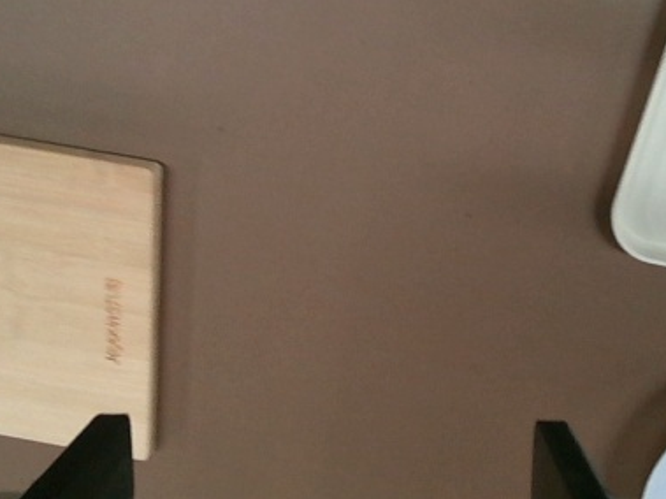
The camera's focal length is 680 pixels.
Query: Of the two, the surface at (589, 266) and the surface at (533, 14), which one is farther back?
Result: It's the surface at (589, 266).
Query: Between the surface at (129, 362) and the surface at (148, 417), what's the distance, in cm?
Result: Somewhere around 4.9 cm.
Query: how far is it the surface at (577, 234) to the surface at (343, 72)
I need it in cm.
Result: Just about 18.2 cm.
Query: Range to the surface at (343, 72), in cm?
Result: The camera is 40.7 cm from the surface at (343, 72).
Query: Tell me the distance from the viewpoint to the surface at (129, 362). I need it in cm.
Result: I'd say 50.3 cm.
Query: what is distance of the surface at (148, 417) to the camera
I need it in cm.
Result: Its depth is about 52.4 cm.
